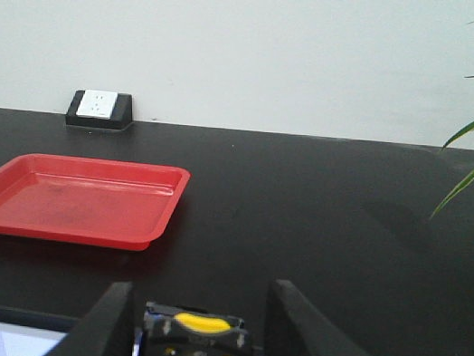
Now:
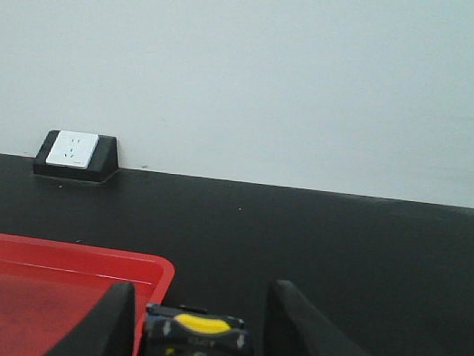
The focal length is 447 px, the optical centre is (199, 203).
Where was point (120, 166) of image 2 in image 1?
[134, 119]
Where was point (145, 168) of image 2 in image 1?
[154, 120]
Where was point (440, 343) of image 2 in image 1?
[371, 214]
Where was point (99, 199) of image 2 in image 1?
[123, 141]
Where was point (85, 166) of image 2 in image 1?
[108, 116]
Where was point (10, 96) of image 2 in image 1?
[43, 63]
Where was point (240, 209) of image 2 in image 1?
[232, 146]
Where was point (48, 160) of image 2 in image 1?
[78, 113]
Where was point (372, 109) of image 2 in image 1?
[332, 67]
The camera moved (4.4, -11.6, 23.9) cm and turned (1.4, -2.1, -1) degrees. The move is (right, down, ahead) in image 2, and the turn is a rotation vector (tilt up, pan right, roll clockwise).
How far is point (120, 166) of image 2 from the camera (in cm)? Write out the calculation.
Same point in image 1: (134, 119)
Lens distortion: small
With the camera's turn undone = (134, 119) rotated by (-1.4, 2.1, 1) degrees = (152, 130)
Shift in y = 130 - 166 = -36 px
Pixels from centre = 130 - 203 = -73 px
Depth = (focal length · move down - pixels from centre · move ahead) / shift = (447 · (-11.6) - (-73) · 23.9) / (-36) = (-5185.2 - (-1744.7)) / (-36) = -3440.5 / (-36) = 95.6 cm
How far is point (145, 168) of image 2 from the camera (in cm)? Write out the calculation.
Same point in image 1: (154, 120)
Lens distortion: small
With the camera's turn undone = (154, 120) rotated by (-1.4, 2.1, 1) degrees = (172, 131)
Shift in y = 131 - 168 = -37 px
Pixels from centre = 131 - 203 = -72 px
Depth = (focal length · move down - pixels from centre · move ahead) / shift = (447 · (-11.6) - (-72) · 23.9) / (-37) = (-5185.2 - (-1720.8)) / (-37) = -3464.4 / (-37) = 93.6 cm
